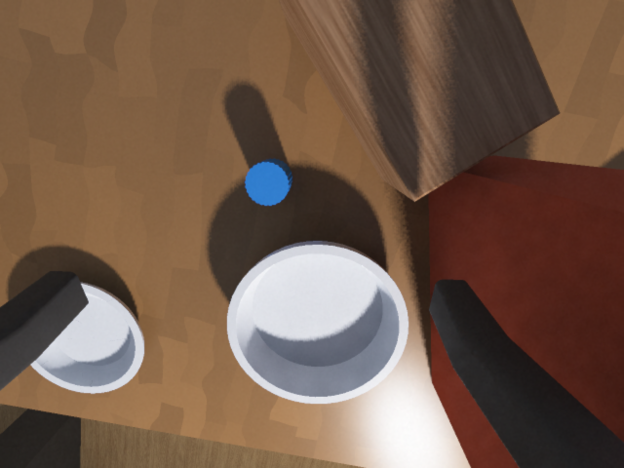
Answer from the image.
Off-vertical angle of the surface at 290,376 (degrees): 16
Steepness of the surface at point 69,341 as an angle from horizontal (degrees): 0
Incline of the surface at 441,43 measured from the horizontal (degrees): 0
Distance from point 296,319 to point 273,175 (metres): 0.08
